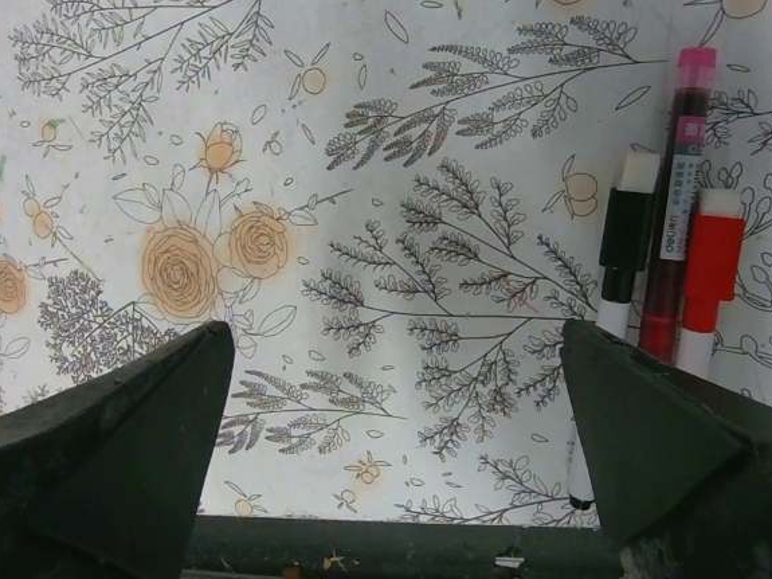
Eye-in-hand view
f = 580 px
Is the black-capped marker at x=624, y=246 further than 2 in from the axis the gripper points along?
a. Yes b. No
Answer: a. Yes
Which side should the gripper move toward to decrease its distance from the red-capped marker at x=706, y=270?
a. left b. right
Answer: b. right
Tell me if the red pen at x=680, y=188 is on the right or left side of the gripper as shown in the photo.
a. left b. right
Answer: b. right
